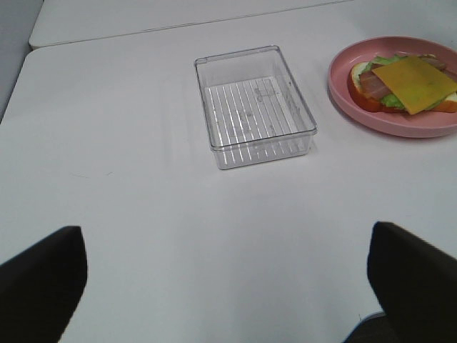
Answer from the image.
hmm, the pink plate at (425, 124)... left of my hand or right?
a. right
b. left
a.
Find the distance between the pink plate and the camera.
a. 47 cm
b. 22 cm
a.
